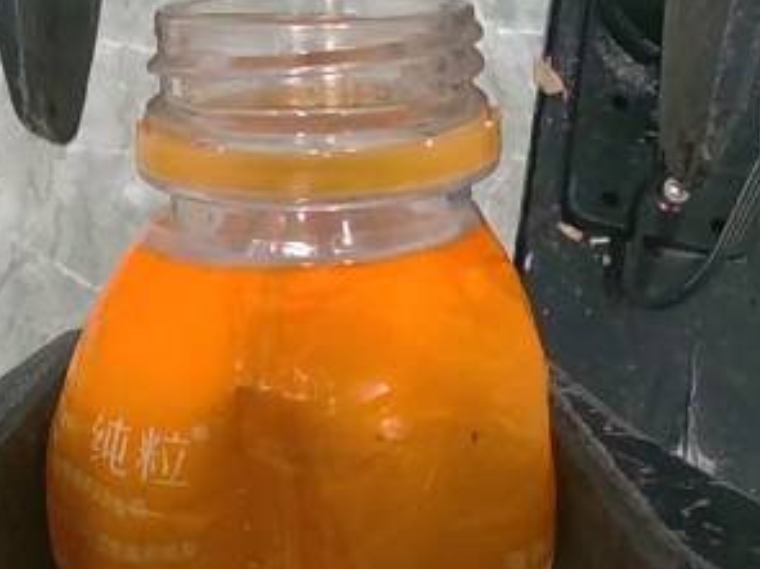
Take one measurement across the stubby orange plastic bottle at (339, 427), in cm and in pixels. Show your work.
Actual size ≈ 5.2 cm
Edge pixels: (55, 427), (547, 427)
Size in pixels = 547 − 55 = 492 px
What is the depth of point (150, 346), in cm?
10.0
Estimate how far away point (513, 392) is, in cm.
10.2
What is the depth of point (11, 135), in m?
0.340
